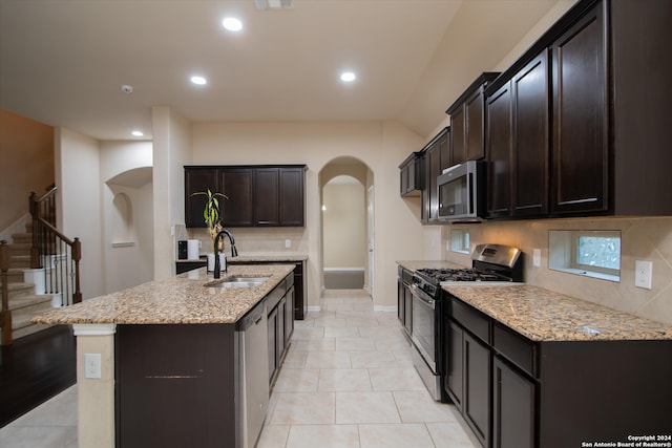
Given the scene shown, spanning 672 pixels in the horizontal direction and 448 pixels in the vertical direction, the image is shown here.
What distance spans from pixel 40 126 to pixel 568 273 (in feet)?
27.8

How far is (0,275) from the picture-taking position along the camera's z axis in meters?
4.18

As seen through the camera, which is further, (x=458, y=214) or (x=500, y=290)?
(x=458, y=214)

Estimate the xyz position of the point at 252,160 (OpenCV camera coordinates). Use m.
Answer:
(-1.38, -1.06, 5.06)

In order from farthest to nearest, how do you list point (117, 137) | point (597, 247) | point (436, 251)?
1. point (117, 137)
2. point (436, 251)
3. point (597, 247)

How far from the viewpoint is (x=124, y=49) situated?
2.99 metres

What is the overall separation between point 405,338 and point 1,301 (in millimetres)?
5188

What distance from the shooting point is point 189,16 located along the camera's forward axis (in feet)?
8.29

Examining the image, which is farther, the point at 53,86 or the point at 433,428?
the point at 53,86

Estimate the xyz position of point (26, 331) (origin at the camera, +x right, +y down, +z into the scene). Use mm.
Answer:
(-4027, 1395, 3990)

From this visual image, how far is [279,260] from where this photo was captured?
4.52 meters

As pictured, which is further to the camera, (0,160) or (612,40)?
(0,160)

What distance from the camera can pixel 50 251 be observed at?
494cm

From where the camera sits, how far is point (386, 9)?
248 cm

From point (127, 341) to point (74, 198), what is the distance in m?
5.23

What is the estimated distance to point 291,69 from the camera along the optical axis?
11.2 ft

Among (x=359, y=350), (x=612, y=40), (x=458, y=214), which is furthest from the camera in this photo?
(x=359, y=350)

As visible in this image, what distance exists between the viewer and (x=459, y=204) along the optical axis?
2566 mm

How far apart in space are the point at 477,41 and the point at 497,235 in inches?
66.8

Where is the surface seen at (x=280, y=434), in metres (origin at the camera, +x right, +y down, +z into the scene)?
(-0.37, 1.42, 2.06)

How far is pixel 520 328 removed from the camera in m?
1.34

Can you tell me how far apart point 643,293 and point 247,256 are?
14.3 feet

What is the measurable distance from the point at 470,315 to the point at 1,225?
7525 millimetres
